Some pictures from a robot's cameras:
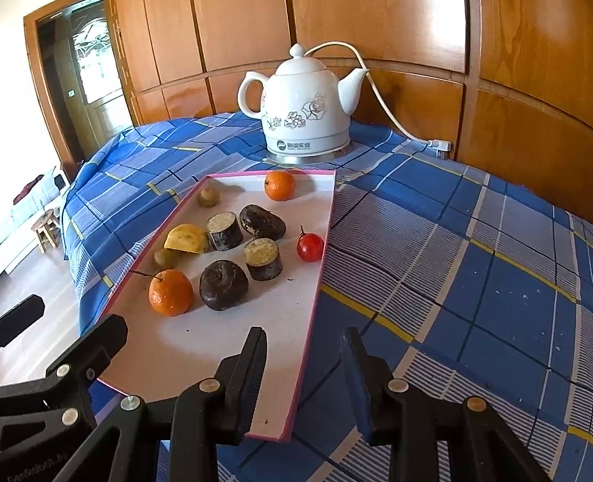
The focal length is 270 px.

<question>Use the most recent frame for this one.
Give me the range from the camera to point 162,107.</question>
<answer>1.006 meters, roughly.</answer>
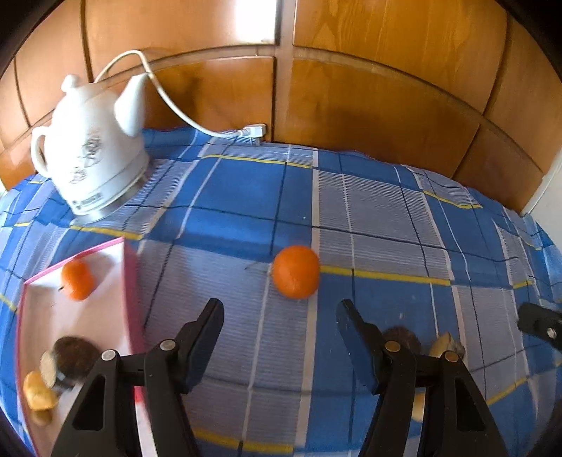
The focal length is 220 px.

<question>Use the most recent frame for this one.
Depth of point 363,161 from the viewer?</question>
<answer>Depth: 0.297 meters.</answer>
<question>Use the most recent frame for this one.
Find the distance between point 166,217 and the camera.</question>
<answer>Roughly 0.210 meters from the viewpoint.</answer>
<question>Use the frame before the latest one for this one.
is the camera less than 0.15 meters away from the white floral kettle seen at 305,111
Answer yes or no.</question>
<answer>No.</answer>
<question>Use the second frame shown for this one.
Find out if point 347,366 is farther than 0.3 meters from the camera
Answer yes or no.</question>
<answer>No.</answer>
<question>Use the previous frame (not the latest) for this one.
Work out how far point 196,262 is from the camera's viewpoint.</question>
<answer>Looks like 0.267 meters.</answer>
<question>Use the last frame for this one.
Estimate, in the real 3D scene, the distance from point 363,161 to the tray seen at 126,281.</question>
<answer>I'd say 0.335 meters.</answer>
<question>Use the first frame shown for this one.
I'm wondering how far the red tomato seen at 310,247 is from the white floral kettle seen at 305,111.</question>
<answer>Close to 0.235 meters.</answer>
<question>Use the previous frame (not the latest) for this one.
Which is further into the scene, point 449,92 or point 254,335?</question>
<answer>I'd go with point 449,92.</answer>
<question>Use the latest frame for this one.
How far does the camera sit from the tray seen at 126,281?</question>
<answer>Approximately 0.139 meters.</answer>
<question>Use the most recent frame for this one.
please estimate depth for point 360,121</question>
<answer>Roughly 0.290 meters.</answer>
